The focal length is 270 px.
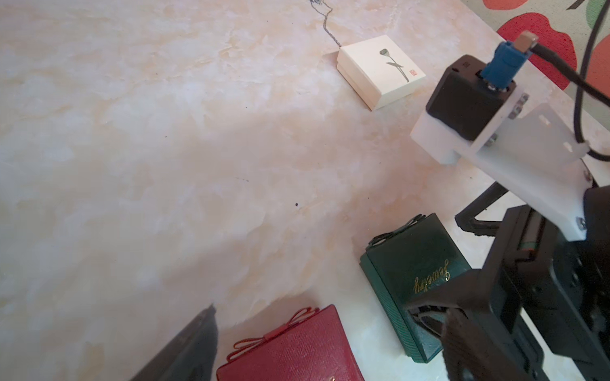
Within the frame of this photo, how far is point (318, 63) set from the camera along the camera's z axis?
1.233ft

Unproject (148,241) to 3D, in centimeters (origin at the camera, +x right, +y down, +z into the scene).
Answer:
(-12.9, 3.8, 24.5)

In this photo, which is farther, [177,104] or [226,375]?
[177,104]

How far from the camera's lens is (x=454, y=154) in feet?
0.41

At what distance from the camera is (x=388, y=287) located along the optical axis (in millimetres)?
220

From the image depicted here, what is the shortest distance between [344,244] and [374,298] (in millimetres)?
52

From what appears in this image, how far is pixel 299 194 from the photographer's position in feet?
0.93

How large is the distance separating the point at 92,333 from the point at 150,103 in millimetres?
202

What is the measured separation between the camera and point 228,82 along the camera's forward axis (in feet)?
1.10

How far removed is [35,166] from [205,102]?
0.15 metres

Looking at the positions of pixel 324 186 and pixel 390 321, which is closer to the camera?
pixel 390 321

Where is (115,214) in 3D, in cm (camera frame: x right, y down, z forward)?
(-15.9, 1.7, 25.1)

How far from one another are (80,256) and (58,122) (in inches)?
5.23

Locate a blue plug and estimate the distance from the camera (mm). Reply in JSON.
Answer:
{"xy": [503, 63], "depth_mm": 104}

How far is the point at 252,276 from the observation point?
0.803 ft

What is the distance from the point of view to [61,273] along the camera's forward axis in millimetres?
228

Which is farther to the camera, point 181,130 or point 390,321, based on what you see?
point 181,130

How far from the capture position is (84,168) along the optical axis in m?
0.26
